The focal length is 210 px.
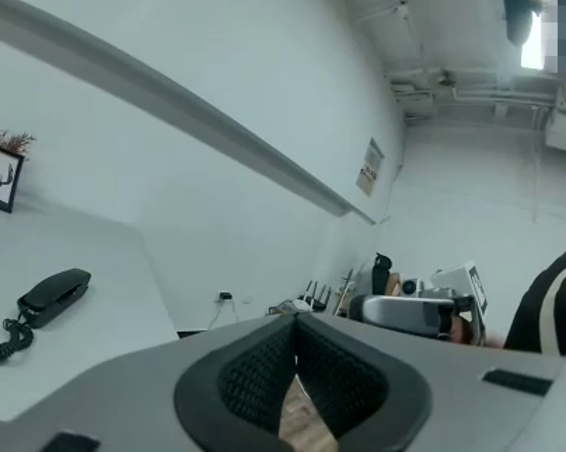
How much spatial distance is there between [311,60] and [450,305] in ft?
5.110

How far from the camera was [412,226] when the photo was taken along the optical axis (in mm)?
2146

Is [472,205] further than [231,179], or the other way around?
[472,205]

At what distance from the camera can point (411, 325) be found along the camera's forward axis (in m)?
0.119

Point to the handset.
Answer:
(53, 295)

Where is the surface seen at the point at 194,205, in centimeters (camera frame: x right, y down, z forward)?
(-49.2, -11.4, 112.3)

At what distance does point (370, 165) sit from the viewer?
6.440ft

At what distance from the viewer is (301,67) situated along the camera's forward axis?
44.82 inches

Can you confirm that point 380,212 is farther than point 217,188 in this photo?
Yes

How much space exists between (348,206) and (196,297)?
150.0 cm

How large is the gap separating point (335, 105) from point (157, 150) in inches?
48.95

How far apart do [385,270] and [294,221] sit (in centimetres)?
115.4

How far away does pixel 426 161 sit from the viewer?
7.087 ft

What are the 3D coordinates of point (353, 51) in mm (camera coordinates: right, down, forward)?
(572, -1460, 1383)

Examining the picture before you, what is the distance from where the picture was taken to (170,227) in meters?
1.072

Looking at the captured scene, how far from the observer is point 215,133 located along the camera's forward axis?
1.078 meters

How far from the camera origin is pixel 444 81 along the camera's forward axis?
1.361 meters

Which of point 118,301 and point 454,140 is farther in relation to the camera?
point 454,140
